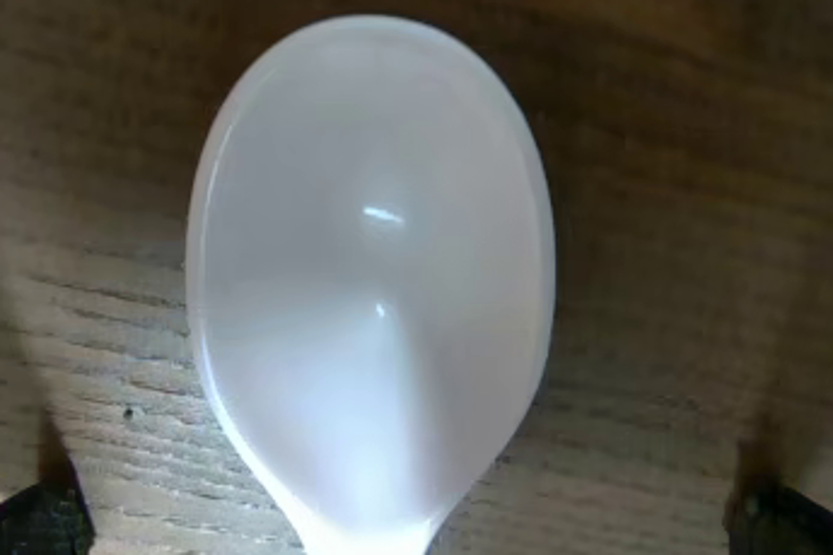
**Up or down from the gripper's aim in the wrist cam: how far to the spoon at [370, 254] in centimetres? A rough figure will do.**
up by 4

**From the camera, how far is the spoon in centimetres? A rough figure will do.**
7

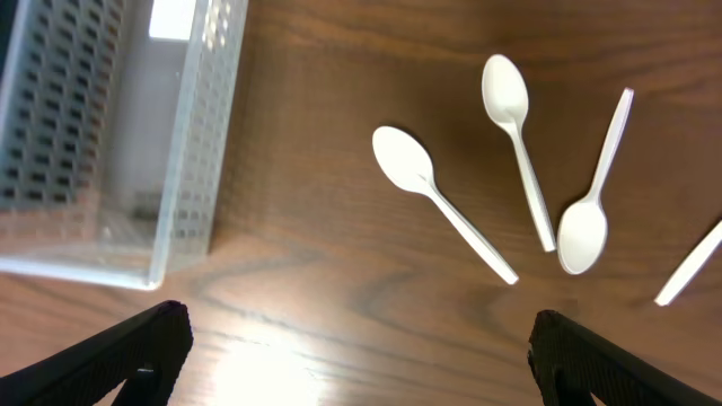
**From the camera, how far is the white spoon at [582, 227] in centimetres? A rough figure will do.**
30

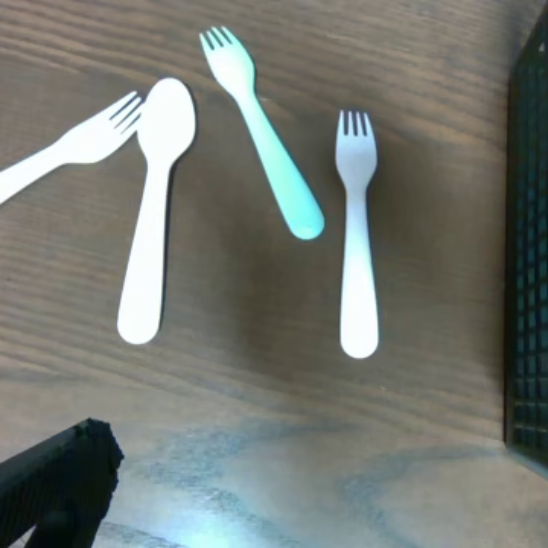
**From the camera, how far is the white fork at [356, 154] in centimetres? A rough figure will do.**
31

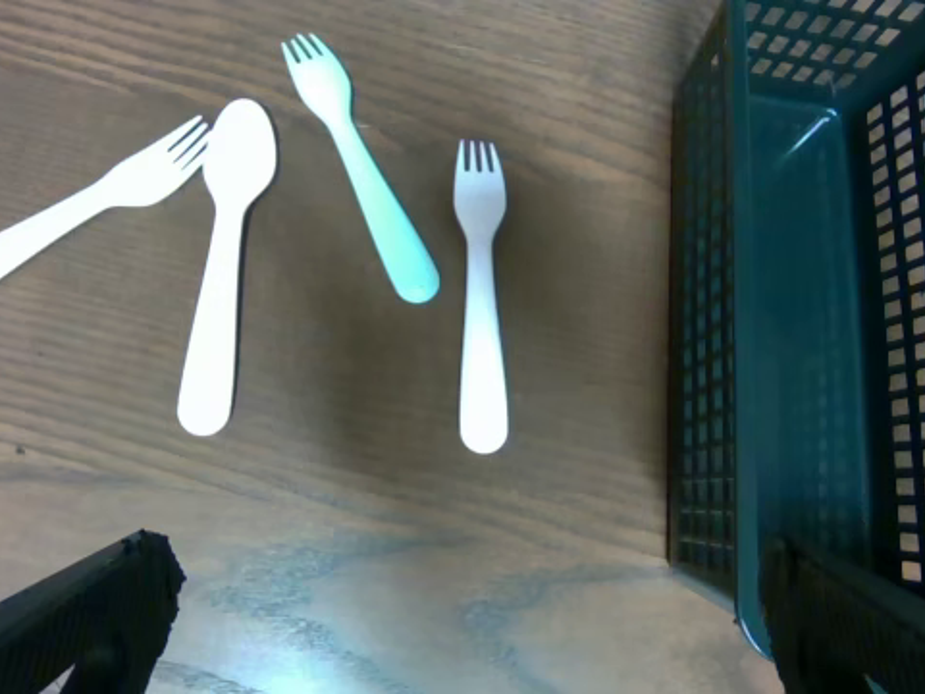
**From the camera, how far is the dark basket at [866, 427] in centimetres? A rough figure will do.**
31

